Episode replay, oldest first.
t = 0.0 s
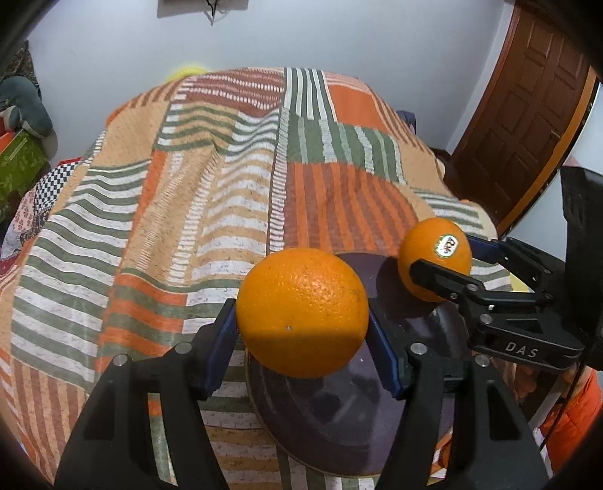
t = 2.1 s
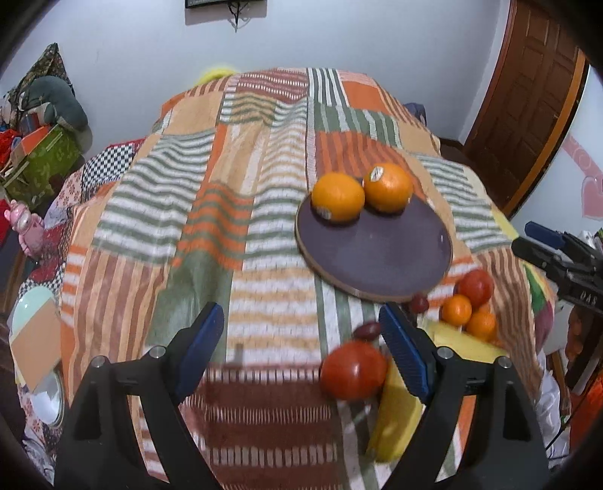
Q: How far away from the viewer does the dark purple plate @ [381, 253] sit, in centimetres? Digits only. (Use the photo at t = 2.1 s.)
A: 25.5
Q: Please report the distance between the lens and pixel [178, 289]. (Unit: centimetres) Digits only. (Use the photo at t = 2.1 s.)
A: 19.4
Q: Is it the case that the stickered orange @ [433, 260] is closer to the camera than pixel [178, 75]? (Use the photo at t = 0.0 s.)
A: yes
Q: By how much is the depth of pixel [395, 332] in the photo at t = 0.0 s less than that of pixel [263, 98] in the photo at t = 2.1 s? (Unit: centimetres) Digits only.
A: 34.6
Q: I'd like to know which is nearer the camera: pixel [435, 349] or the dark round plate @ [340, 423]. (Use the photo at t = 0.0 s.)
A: dark round plate @ [340, 423]
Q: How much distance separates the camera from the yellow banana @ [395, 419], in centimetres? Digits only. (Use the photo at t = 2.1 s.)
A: 11.7
